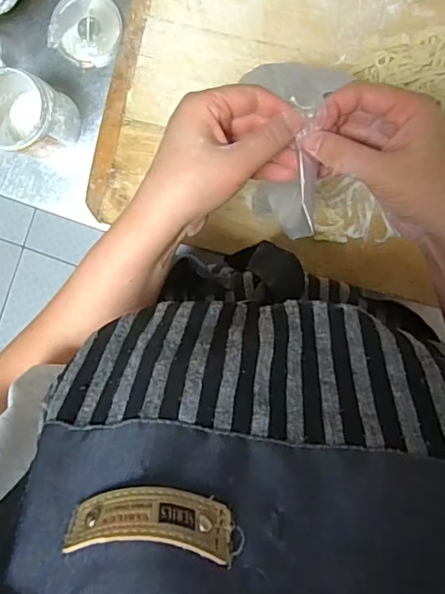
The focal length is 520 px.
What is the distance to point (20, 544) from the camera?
0.612ft

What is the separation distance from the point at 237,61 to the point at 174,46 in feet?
0.24

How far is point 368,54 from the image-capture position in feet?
1.76

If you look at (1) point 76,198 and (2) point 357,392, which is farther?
(1) point 76,198

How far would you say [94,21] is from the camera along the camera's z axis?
1.860 feet

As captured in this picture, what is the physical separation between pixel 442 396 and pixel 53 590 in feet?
0.57

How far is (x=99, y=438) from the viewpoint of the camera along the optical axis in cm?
21.9

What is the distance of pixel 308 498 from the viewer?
0.21 metres

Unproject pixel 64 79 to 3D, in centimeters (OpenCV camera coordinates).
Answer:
(-19.8, -27.1, 60.3)

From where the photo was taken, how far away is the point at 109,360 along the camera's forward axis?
258 mm

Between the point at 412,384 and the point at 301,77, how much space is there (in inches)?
9.29

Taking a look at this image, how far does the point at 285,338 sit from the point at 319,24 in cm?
41.5

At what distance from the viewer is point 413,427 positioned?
0.780 ft

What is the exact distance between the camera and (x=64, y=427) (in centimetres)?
22.4

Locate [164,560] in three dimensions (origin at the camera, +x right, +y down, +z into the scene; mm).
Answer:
(-20, 83, 183)

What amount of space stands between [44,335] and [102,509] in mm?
182

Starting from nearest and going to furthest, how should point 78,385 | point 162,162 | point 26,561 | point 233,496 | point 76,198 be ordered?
1. point 26,561
2. point 233,496
3. point 78,385
4. point 162,162
5. point 76,198

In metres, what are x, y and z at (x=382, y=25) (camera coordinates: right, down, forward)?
(0.169, -0.286, 0.533)

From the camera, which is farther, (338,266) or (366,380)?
(338,266)

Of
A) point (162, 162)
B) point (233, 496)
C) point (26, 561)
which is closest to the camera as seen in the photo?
point (26, 561)

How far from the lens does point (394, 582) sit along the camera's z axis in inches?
7.42

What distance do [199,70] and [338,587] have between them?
1.626 feet

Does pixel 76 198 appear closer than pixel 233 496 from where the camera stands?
No
